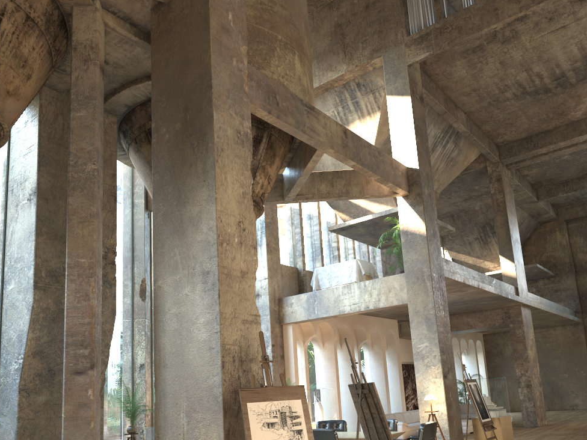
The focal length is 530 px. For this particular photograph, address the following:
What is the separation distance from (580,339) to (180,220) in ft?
76.5

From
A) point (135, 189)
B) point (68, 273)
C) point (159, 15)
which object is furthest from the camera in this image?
point (135, 189)

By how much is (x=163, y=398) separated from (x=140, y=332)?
569cm

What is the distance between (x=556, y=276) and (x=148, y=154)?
71.8ft

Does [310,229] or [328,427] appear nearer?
[328,427]

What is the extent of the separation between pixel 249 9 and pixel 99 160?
4.13 m

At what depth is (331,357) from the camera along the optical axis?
15219 mm

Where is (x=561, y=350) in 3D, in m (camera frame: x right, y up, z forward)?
(12.39, -6.00, 23.95)

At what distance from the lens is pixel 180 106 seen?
6.42 m

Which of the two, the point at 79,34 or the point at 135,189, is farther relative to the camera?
the point at 135,189

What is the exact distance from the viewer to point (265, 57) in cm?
901

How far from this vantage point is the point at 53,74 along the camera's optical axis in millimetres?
8225

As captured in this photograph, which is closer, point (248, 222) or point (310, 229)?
point (248, 222)

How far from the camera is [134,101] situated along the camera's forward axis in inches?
355

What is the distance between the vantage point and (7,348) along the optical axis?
298 inches

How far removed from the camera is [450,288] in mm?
13306

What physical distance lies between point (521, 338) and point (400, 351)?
401cm

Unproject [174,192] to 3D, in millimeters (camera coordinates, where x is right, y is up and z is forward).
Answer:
(-1365, 314, 6159)

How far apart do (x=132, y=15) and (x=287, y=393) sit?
17.5 feet

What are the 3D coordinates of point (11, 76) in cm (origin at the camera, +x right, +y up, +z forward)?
(-334, 168, 651)

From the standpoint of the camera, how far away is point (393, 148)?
1261 cm

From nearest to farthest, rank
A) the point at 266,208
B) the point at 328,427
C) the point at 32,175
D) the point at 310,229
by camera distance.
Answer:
the point at 32,175, the point at 328,427, the point at 266,208, the point at 310,229

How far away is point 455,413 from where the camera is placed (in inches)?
420
